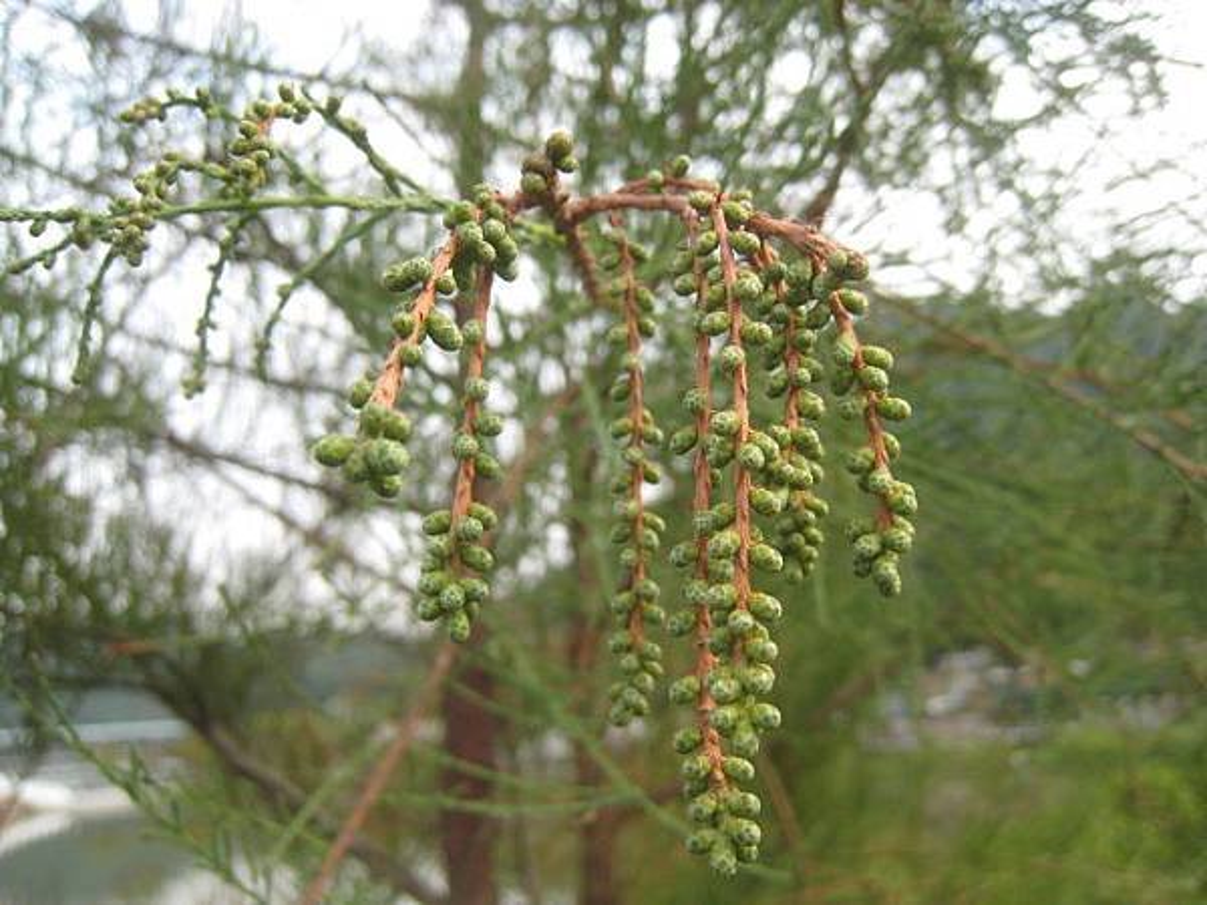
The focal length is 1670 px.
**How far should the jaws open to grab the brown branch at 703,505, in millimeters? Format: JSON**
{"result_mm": 2}

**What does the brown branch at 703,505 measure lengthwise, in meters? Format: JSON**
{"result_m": 0.07}

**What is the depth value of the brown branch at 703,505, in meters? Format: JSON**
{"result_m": 0.20}

